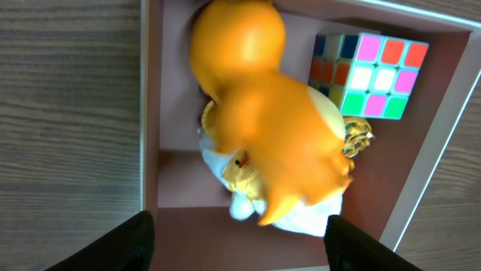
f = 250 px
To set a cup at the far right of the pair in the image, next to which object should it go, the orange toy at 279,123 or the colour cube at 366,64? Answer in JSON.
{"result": "the colour cube"}

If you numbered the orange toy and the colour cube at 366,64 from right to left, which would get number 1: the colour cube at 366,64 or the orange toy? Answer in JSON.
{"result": "the colour cube"}

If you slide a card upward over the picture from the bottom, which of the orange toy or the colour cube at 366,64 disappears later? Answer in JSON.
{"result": "the colour cube"}

